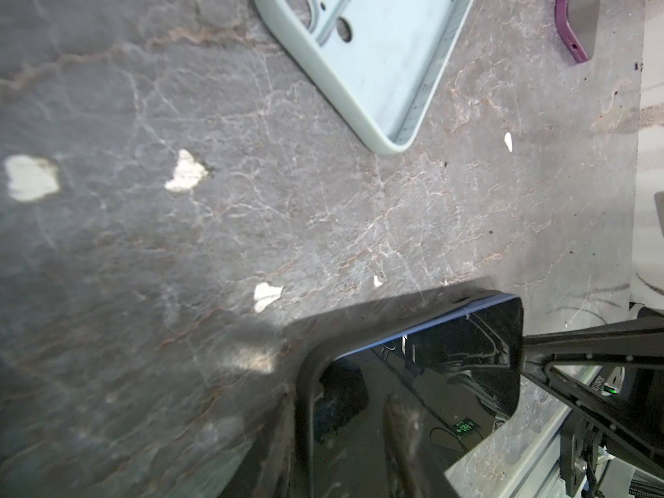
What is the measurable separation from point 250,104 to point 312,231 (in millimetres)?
42

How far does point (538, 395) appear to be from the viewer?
0.235 metres

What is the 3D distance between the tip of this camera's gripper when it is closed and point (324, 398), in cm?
0.4

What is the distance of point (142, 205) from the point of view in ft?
0.234

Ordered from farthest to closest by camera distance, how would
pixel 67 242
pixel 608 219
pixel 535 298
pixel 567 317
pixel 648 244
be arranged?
pixel 648 244 → pixel 608 219 → pixel 567 317 → pixel 535 298 → pixel 67 242

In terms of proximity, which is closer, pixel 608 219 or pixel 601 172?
pixel 601 172

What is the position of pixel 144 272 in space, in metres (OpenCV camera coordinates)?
(-0.048, 0.006, 0.072)

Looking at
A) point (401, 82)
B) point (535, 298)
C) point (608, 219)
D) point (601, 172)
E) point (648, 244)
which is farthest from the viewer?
point (648, 244)

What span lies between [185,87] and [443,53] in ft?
0.370

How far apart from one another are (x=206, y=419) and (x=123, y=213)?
0.059 meters

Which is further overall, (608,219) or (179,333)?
(608,219)

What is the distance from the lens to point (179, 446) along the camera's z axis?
0.080 m

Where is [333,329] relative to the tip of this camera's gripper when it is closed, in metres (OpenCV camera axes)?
(0.000, -0.021, 0.013)

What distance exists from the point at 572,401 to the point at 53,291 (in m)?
0.228

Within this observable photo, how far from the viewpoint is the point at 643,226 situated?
0.478 m

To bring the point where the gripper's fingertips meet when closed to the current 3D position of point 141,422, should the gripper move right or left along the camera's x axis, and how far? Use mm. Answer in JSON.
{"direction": "left", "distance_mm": 51}

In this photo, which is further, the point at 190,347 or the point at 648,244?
the point at 648,244

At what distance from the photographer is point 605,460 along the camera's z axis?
1.131 ft

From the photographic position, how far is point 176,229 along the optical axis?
0.076 metres

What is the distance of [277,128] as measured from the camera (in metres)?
0.090

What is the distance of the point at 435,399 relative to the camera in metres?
0.129

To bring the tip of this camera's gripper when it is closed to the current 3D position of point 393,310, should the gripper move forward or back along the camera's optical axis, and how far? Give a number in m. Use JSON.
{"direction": "forward", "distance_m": 0.032}

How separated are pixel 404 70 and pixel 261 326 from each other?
0.369ft

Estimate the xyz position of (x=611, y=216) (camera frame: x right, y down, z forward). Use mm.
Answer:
(349, -39, 342)

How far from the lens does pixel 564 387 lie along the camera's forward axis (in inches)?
6.14

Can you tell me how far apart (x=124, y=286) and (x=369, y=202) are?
8.4 cm

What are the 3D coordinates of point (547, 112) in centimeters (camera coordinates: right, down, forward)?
(16.7, -9.9, 21.1)
